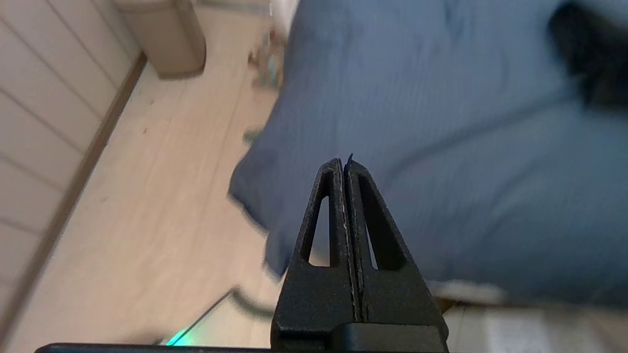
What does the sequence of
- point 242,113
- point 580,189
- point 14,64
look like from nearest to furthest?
point 580,189 → point 14,64 → point 242,113

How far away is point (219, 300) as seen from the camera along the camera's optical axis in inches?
35.92

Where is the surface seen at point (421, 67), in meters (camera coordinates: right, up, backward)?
(0.125, 0.135, -0.373)

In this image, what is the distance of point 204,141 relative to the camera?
1091 mm

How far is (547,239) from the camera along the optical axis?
36.1 cm

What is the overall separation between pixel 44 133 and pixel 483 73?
1110mm

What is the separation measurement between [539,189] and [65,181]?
1.238 meters

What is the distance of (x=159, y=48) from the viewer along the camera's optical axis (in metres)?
1.040

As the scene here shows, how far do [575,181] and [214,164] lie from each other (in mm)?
956

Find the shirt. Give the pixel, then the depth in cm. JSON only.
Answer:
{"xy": [594, 54], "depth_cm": 35.3}

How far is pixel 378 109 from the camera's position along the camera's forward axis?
35.1cm

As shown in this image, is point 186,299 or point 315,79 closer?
point 315,79

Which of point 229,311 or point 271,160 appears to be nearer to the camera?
point 271,160

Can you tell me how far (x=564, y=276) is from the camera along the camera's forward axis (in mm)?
402

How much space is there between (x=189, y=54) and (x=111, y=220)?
61.0 cm

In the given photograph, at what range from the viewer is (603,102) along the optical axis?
353 mm

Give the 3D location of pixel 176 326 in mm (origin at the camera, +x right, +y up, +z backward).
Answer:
(-390, -406, -888)

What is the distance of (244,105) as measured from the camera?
113.8cm
